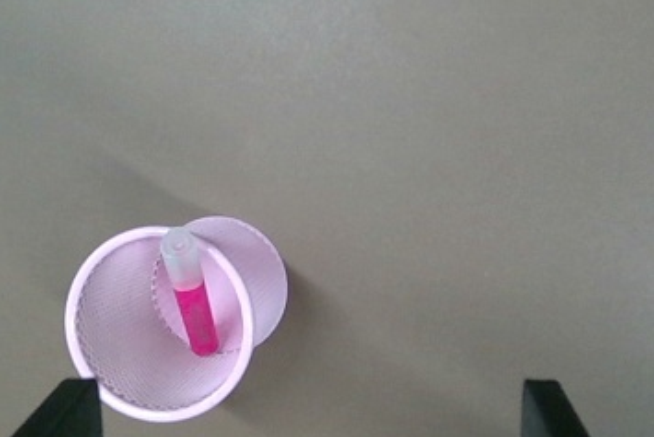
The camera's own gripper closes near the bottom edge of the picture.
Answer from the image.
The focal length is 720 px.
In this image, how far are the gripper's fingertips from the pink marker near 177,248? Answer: 0.16 m.
